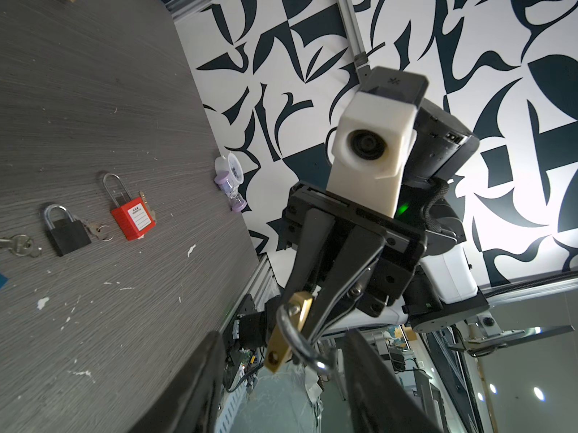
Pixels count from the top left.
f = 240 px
Give the depth of the point at (494, 93) relative to the camera. (Unit: centimeters)
62.0 cm
Kindly provide the distance between the table located at (57, 94) and the point at (279, 91). (Unit: centimeters)
52.4 cm
Give the depth of the loose key located at (1, 242) relative to the camera. (Unit: centimeters)
20.5 cm
Work out how far the point at (171, 140) is from the camera's viewpoint. (Unit: centimeters)
47.9 cm
